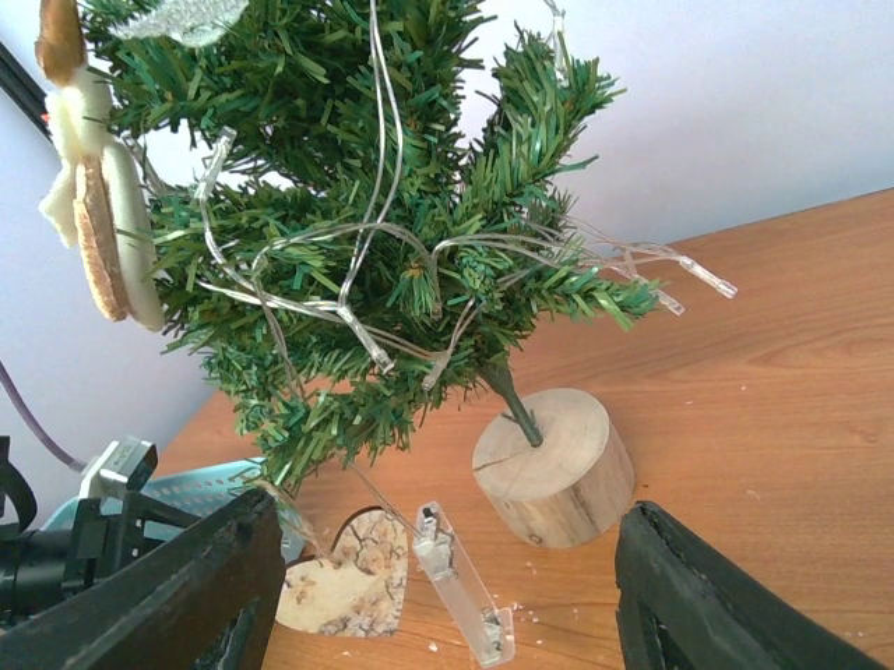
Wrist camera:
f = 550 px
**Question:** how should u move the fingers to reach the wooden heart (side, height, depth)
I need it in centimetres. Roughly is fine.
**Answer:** 5 centimeters to the left, 17 centimeters down and 11 centimeters forward.

